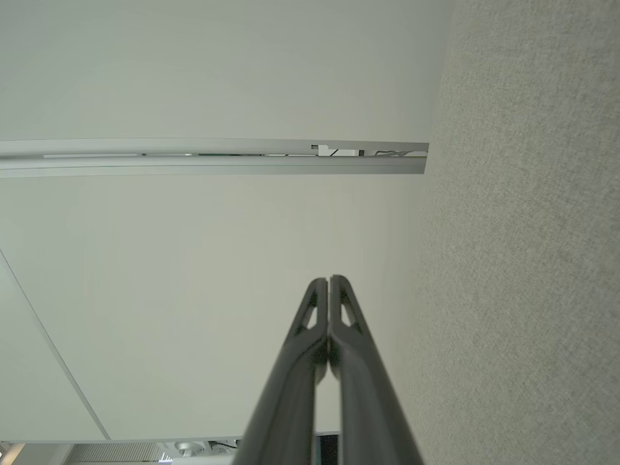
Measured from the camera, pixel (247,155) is 0.700 m away.
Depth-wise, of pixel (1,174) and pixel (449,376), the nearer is pixel (449,376).
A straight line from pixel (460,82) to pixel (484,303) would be 0.223 m long.
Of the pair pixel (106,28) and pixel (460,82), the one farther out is pixel (106,28).
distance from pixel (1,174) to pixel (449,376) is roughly 0.941 m
